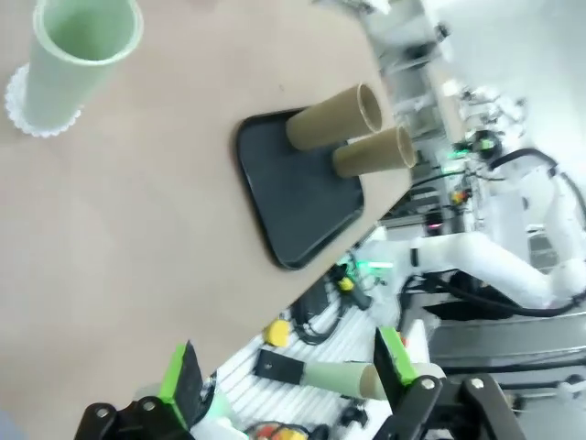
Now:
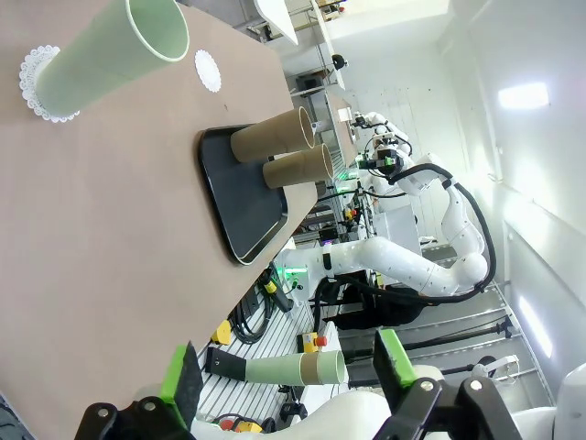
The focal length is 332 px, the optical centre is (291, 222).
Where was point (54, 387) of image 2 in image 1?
[41, 394]
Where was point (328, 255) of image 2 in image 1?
[416, 250]
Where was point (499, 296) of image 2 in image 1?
out of view
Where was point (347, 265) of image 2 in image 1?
[436, 263]
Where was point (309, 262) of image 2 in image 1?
[395, 257]
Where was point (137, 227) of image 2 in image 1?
[146, 237]
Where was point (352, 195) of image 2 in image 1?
[460, 176]
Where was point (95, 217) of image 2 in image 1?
[93, 231]
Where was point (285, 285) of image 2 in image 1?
[366, 281]
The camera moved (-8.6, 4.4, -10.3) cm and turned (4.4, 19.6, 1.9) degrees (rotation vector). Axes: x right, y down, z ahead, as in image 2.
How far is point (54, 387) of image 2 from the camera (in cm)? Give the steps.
Match in image 1: (41, 394)
Lens distortion: too large to triangulate
Estimated depth ≈ 22.3 cm
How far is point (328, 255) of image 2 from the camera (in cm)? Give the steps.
Match in image 1: (416, 250)
Lens distortion: too large to triangulate
Estimated depth ≈ 112.3 cm
